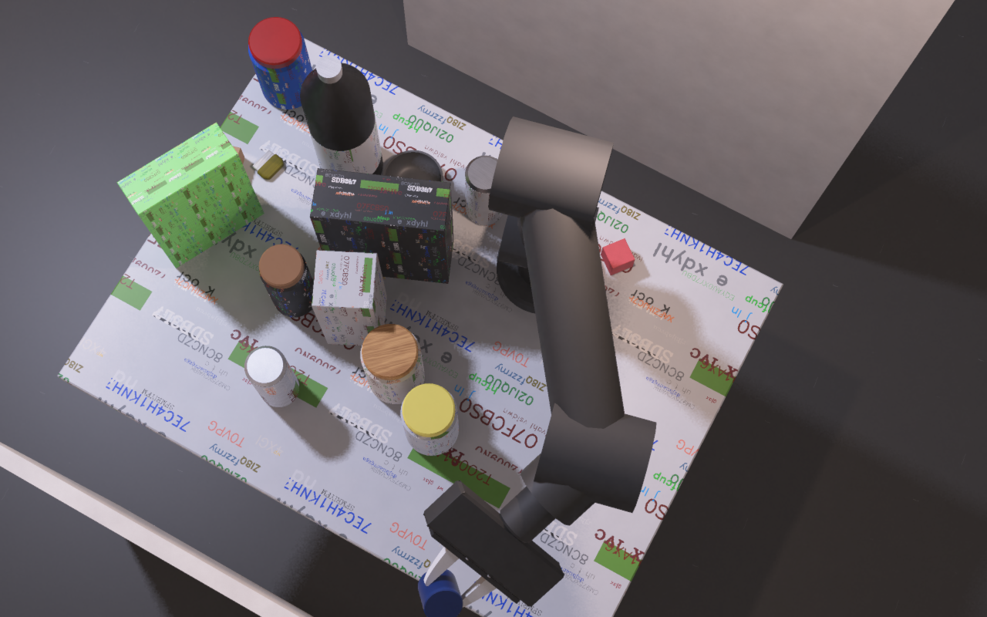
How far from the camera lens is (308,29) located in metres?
2.648

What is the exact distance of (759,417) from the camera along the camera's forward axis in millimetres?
2447

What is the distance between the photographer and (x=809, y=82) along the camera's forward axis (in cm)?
201.1

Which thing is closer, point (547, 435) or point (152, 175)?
point (547, 435)

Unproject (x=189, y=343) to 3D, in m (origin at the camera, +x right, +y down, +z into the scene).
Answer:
(-0.413, 0.048, 1.847)

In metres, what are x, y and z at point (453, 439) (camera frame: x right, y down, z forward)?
(-0.053, 0.170, 1.768)

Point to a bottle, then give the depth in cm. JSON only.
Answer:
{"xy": [341, 117], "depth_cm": 167.6}

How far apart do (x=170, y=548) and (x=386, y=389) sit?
1.149 ft

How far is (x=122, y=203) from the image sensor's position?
100.20 inches

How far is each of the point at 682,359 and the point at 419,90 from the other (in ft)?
3.257

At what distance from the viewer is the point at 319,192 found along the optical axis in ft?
5.492

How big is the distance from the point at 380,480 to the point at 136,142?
1.087m

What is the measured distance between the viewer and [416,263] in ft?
5.902

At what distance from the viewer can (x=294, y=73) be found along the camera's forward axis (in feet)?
6.040

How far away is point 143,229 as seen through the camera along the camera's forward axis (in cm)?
253.2

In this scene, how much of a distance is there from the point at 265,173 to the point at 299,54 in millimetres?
182

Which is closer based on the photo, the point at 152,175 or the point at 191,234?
the point at 152,175

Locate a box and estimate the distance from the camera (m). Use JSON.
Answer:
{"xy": [386, 221], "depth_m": 1.664}

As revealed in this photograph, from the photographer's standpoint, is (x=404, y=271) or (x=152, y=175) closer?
(x=152, y=175)
